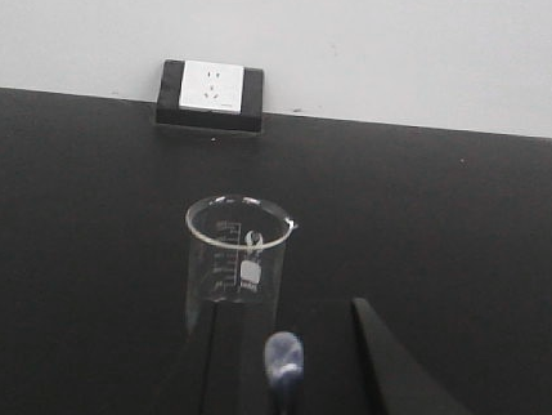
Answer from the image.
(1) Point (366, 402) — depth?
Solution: Roughly 9.1 centimeters.
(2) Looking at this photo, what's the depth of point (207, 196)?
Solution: Roughly 69.0 centimeters.
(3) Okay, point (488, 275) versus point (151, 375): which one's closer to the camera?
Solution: Point (151, 375).
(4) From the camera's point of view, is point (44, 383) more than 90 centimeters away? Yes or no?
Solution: No.
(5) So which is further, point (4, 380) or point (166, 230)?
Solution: Point (166, 230).
